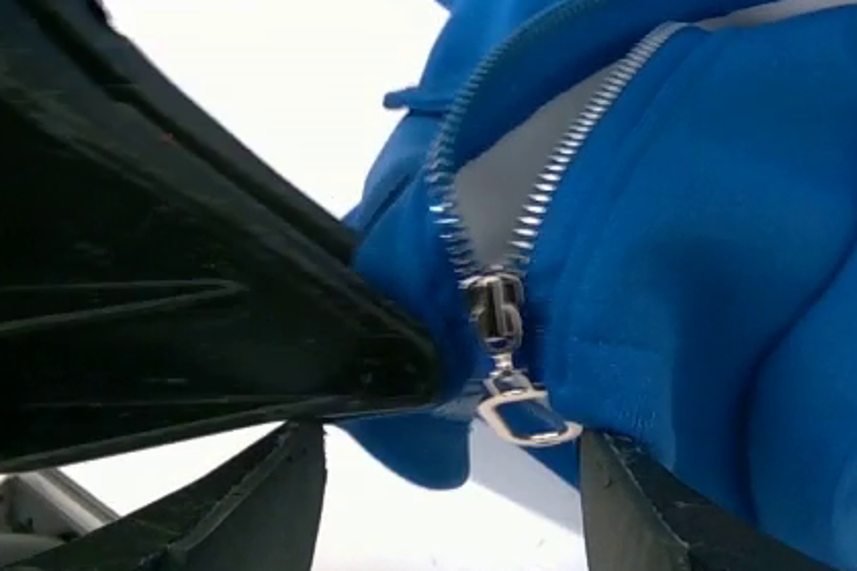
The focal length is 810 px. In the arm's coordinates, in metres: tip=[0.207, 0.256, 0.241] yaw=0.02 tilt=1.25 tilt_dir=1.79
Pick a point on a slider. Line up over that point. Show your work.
Slider: at (493, 308)
Where the gripper would land: (449, 434)
Error right in the image ≈ 0.012 m
Error up in the image ≈ 0.021 m
Image right, in the arm's axes = (cos(yaw), sin(yaw)) = (cos(0.02), sin(0.02)) = (1.000, 0.020)
Image up, in the arm's axes = (-sin(yaw), cos(yaw)) = (-0.020, 1.000)
Move = error right * image right + error up * image up = 0.012 * (1.000, 0.020) + 0.021 * (-0.020, 1.000) = (0.012, 0.021) m
New position = tip + move = (0.207, 0.256) + (0.012, 0.021) = (0.219, 0.277) m
Length of the move = sqrt(0.012^2 + 0.021^2) = 0.024 m
Lined up to begin with (within 0.02 m)? 0.024 >= 0.02, so no
